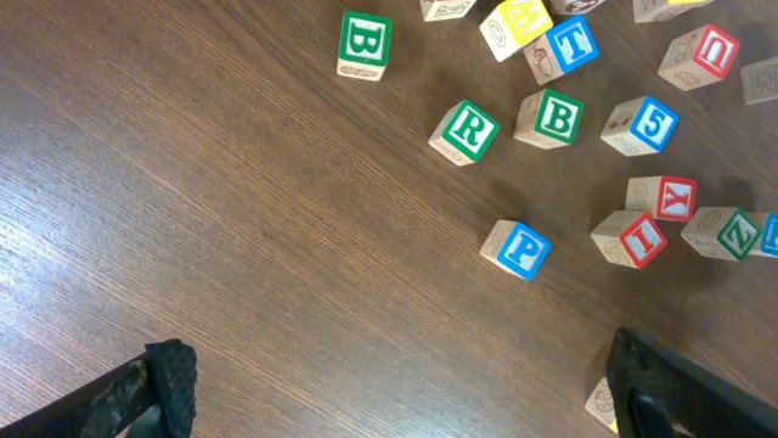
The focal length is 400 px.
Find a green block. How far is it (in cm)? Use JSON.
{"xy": [561, 113], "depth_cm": 26.4}
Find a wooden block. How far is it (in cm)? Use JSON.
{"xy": [630, 241], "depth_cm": 27.7}
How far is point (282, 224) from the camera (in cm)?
27.0
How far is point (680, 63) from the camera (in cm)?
28.8
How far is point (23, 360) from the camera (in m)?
0.249
